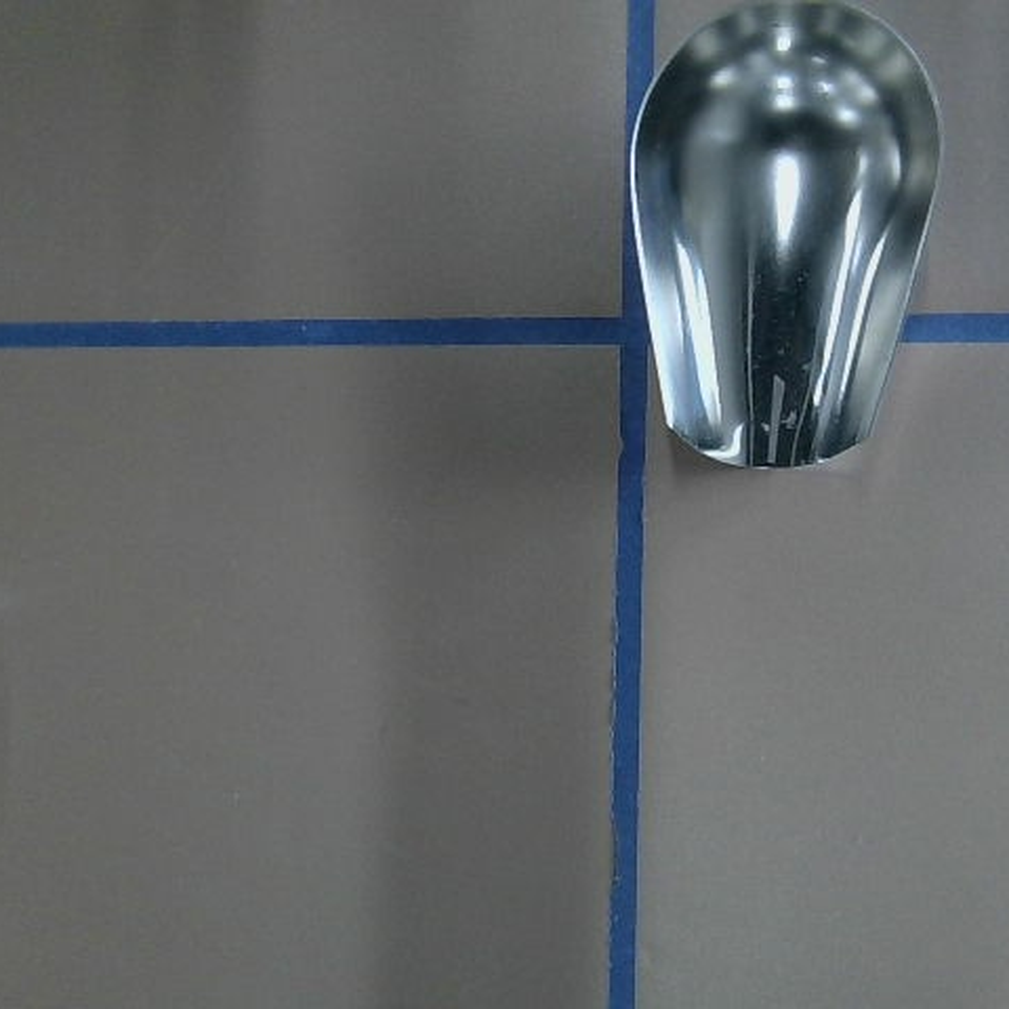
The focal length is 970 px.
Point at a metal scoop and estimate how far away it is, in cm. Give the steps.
Pixel: (785, 234)
Opposite edges: (633, 234), (925, 234)
Size in the image = 925 - 633 = 292 px
Actual size ~ 9.3 cm
Depth = focal length * actual size / size in the image = 970 * 9.3 / 292 = 30.9 cm
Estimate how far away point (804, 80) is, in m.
0.305
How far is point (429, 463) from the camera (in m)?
0.364
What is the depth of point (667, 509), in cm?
35.3
